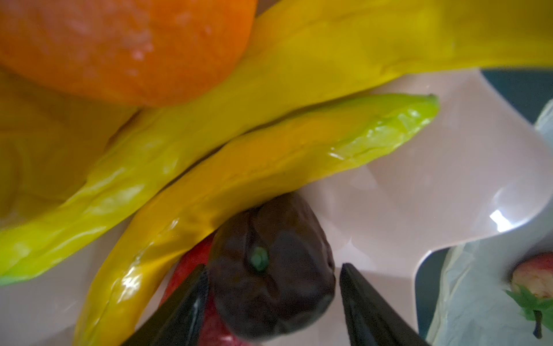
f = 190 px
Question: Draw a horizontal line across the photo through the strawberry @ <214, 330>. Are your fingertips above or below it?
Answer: above

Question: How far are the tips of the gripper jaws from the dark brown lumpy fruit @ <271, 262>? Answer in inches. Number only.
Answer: 1.3

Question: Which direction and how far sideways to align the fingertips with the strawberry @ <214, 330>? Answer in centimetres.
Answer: 2.6 to the left

